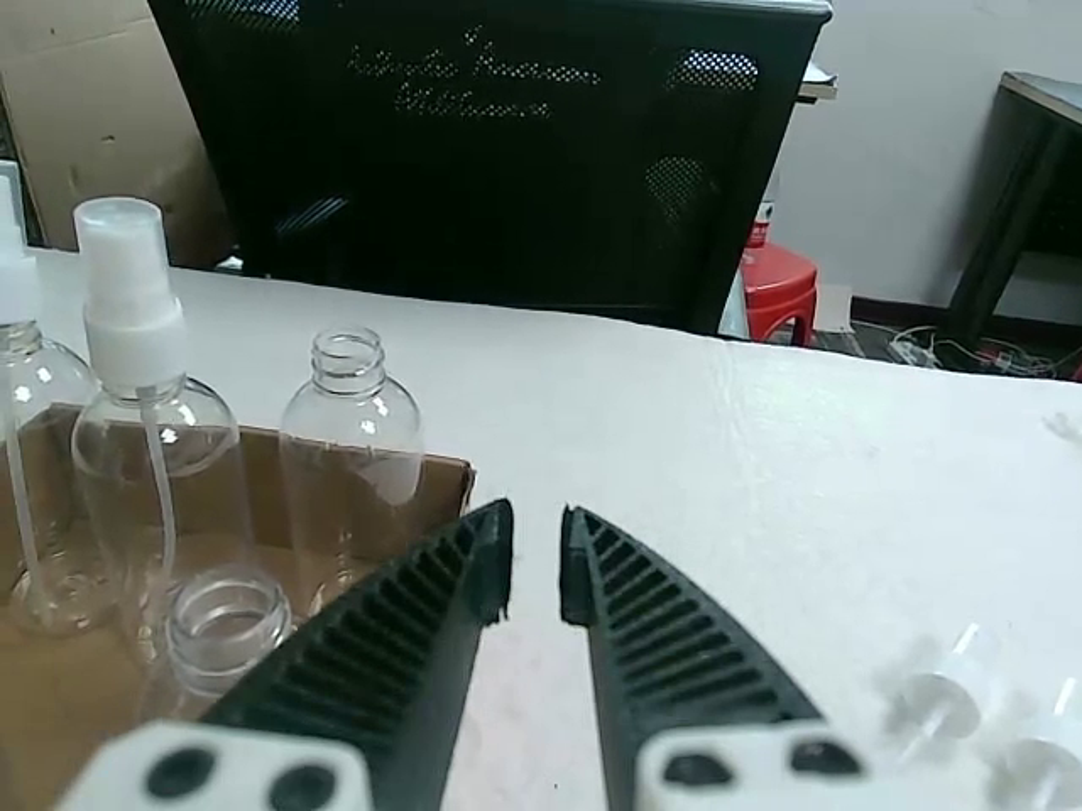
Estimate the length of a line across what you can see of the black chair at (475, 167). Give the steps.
Physical size ≈ 46.5 cm
Opposite edges: (212, 167), (773, 167)
Apparent size = 773 − 212 = 561 px
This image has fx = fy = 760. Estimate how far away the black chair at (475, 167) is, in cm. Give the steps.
Distance from the camera = focal length × physical size / apparent size = 760 × 46.5 / 561 = 63.0 cm
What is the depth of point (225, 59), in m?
0.580
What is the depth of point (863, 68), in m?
2.017
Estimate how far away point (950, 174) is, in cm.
214.8
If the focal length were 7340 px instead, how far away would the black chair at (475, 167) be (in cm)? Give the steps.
Distance from the camera = focal length × physical size / apparent size = 7340 × 46.5 / 561 = 608.4 cm
